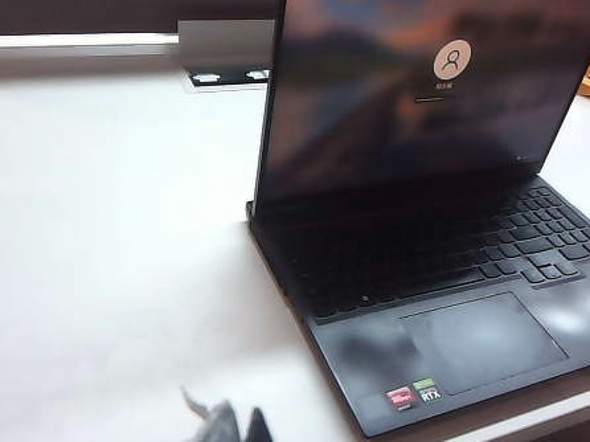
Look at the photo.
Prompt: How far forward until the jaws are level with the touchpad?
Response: about 31.0 cm

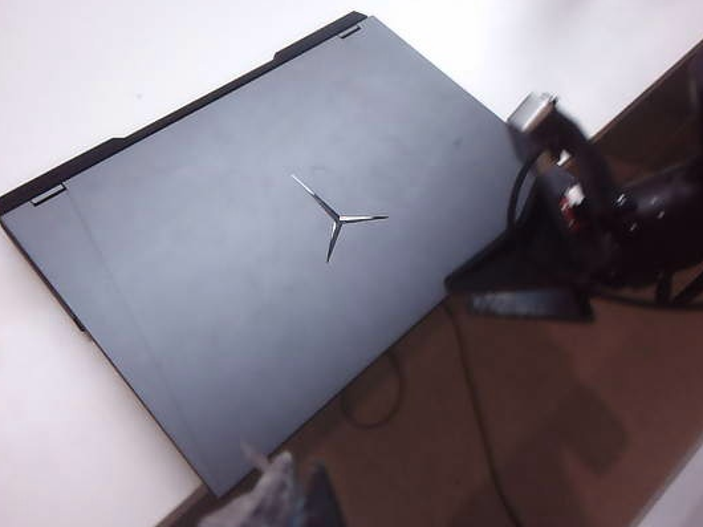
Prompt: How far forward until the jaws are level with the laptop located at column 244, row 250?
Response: about 30.8 cm

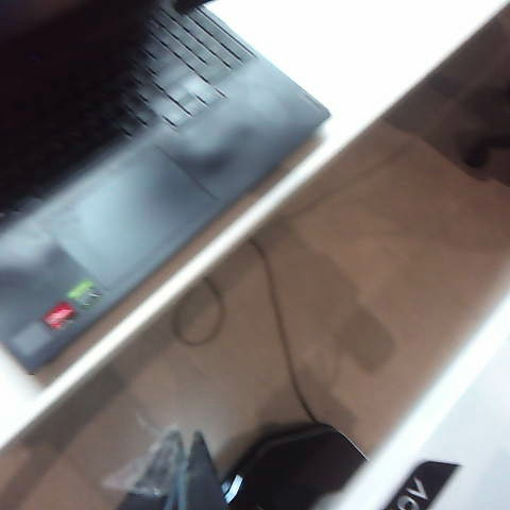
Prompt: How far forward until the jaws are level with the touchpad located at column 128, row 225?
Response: about 28.5 cm

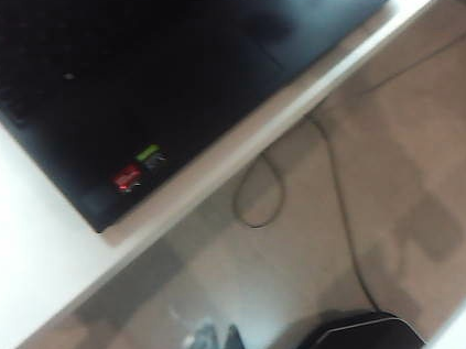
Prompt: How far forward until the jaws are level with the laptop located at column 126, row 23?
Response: about 34.9 cm

